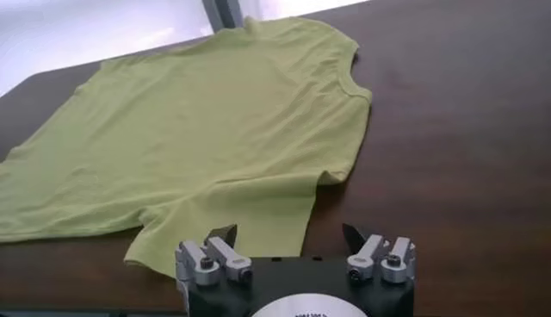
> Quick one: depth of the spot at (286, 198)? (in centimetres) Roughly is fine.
About 32 cm from the camera.
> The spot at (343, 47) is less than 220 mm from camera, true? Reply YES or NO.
NO
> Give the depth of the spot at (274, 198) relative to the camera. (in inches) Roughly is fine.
Depth: 13 in.
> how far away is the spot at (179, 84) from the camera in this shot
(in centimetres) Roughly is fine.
Roughly 55 cm.
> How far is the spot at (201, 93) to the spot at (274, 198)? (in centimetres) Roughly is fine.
About 29 cm apart.
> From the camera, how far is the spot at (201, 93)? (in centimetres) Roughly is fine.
About 52 cm from the camera.
